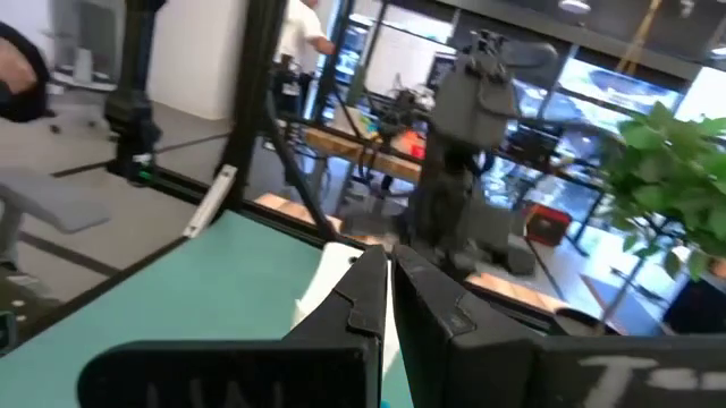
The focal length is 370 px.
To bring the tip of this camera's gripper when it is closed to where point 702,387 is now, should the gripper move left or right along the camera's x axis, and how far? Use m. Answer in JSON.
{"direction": "right", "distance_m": 0.023}

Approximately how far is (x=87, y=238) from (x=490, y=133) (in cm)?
218.4

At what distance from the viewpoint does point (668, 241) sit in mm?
436

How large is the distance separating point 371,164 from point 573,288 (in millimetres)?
1969

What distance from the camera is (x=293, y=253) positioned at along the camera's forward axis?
2.239 ft

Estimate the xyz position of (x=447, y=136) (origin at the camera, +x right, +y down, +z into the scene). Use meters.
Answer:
(0.069, -0.054, 0.299)

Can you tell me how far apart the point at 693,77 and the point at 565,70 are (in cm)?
119.7

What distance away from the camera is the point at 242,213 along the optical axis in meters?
0.776

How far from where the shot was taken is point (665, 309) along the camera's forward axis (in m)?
2.897

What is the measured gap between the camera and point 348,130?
2.314 m

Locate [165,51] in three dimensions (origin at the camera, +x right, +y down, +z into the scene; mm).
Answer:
(-1957, -1508, 3643)

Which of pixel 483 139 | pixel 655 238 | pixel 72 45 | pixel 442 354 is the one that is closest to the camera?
pixel 442 354

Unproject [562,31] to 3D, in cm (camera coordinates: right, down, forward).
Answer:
(197.5, -169.9, 361.1)

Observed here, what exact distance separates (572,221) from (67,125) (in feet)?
14.883

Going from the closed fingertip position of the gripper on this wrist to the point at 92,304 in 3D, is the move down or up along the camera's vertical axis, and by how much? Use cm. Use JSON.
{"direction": "down", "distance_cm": 10.3}

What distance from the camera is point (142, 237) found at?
200.7 centimetres

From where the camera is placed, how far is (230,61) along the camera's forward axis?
3.723 m

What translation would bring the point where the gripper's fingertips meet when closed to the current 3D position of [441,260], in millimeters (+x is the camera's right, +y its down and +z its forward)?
(58, 30, 209)

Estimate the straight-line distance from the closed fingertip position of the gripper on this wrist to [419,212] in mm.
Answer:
228

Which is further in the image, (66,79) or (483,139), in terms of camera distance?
(66,79)

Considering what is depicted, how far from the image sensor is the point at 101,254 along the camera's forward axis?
5.914ft

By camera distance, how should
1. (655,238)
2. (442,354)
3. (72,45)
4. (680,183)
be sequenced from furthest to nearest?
(72,45), (655,238), (680,183), (442,354)

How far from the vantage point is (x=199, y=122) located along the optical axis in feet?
12.696

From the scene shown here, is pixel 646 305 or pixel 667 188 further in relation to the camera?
pixel 646 305

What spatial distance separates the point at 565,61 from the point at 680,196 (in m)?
3.922

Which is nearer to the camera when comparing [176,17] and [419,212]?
[419,212]

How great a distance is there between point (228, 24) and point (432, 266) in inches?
159.70
